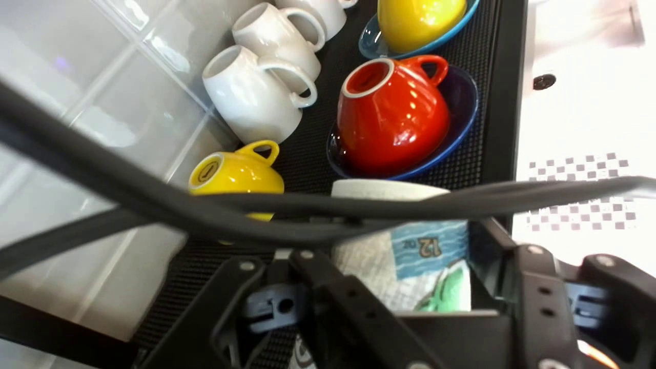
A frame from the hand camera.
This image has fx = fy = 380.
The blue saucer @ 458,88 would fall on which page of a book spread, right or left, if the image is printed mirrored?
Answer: Left
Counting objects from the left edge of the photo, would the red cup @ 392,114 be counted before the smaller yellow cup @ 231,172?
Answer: No
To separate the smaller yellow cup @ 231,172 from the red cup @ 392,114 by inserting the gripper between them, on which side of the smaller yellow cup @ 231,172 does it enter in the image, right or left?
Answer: Right
